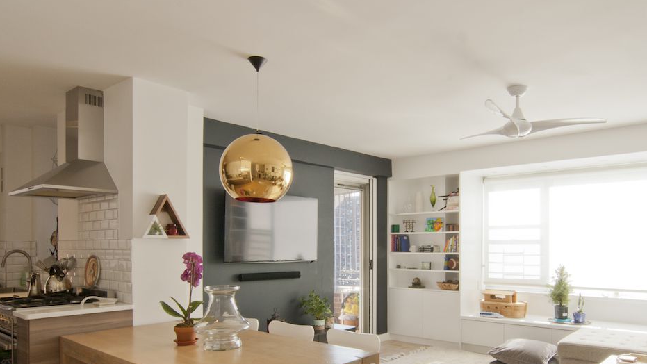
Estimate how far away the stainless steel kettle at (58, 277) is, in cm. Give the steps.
Endpoints: (56, 264), (56, 292)
Physical span ≈ 22.4 cm
Span in pixels = 292 - 264 = 28 px
Focal length ≈ 480 px
Depth = focal length · physical span / span in pixels = 480 · 22.4 / 28 = 384.0 cm
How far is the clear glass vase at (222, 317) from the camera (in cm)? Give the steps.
Endpoints: (222, 284), (222, 350)
Physical span ≈ 35.0 cm
Span in pixels = 350 - 284 = 66 px
Depth = focal length · physical span / span in pixels = 480 · 35.0 / 66 = 254.5 cm
